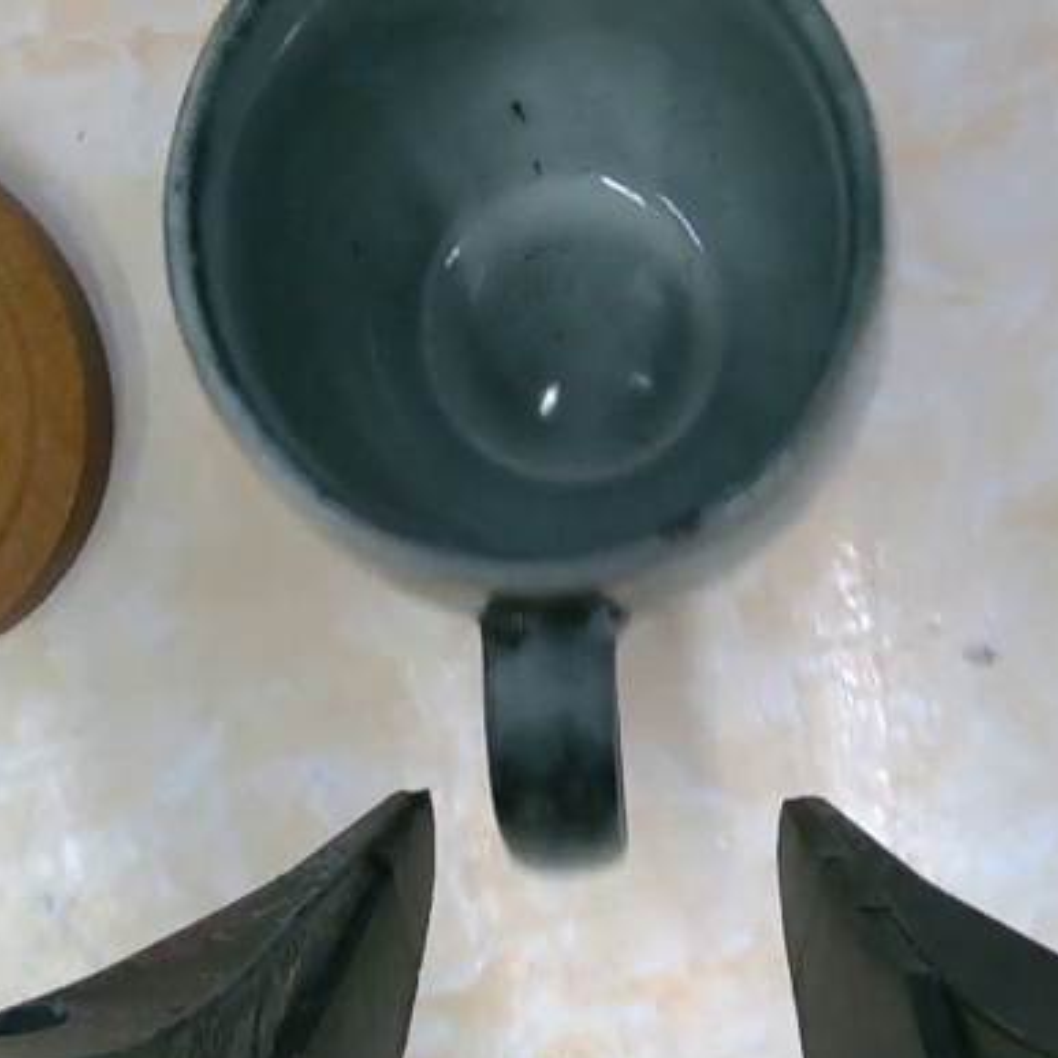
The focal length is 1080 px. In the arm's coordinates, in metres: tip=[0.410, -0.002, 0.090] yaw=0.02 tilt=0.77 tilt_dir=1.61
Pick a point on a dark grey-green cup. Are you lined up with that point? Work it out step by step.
Dark grey-green cup: at (529, 266)
Where the gripper would land if lowered vertically: (607, 810)
Offset right in the picture ≈ -0.016 m
Offset up in the picture ≈ 0.086 m
Picture right, in the arm's axes = (cos(yaw), sin(yaw)) = (cos(0.02), sin(0.02)) = (1.000, 0.020)
Picture up, in the arm's axes = (-sin(yaw), cos(yaw)) = (-0.020, 1.000)
Move = offset right × picture right + offset up × picture up = -0.016 × (1.000, 0.020) + 0.086 × (-0.020, 1.000) = (-0.018, 0.086) m
Target = tip + move = (0.410, -0.002) + (-0.018, 0.086) = (0.392, 0.084) m
Length of the move = √((-0.018)² + 0.086²) = 0.088 m
Lined up (within 0.02 m)? 0.088 ≥ 0.02, so no
